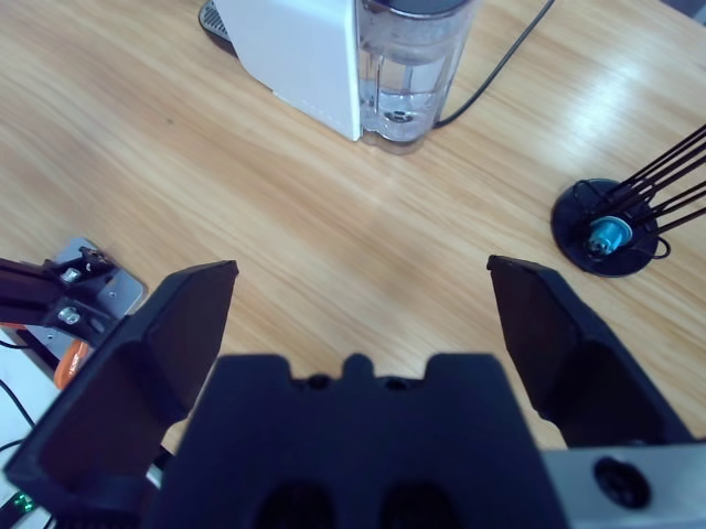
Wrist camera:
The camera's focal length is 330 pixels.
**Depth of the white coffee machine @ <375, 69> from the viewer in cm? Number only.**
27.5

